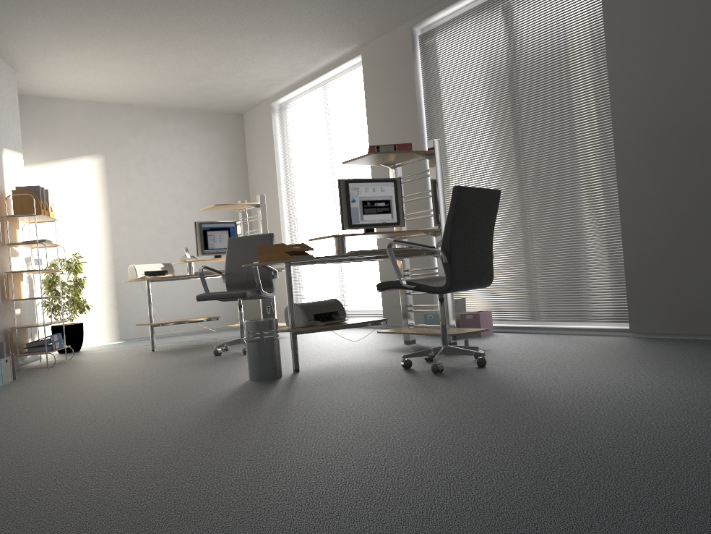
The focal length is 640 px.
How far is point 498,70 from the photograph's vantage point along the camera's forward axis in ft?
17.9

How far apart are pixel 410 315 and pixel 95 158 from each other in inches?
190

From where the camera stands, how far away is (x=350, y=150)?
7.20m

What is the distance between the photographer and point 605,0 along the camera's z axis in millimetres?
4550

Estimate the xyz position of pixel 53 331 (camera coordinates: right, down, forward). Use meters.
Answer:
(-3.30, 0.71, 7.00)

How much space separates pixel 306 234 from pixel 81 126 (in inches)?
119

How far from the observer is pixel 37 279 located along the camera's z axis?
7418mm

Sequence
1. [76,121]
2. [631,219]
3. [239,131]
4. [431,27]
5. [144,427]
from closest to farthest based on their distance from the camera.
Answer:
[144,427]
[631,219]
[431,27]
[76,121]
[239,131]

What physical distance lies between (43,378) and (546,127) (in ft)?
14.4

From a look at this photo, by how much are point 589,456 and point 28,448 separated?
219 cm

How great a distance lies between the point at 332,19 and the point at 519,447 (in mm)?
4931

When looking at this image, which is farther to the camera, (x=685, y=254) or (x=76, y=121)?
(x=76, y=121)

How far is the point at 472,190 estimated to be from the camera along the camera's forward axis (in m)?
3.65

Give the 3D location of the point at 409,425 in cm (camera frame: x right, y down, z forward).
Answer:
(21, 62, 250)

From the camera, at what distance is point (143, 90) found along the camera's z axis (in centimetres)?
764

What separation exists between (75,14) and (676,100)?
4762mm

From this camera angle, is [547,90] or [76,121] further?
[76,121]

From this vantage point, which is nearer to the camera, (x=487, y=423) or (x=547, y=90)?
(x=487, y=423)

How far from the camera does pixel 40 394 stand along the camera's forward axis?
13.5 ft

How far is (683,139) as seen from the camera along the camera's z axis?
4171 mm

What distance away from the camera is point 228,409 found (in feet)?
10.3

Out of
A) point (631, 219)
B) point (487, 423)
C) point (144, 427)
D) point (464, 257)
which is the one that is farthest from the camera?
point (631, 219)

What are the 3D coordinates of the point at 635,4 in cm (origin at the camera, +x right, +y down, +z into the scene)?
(191, -178, 438)
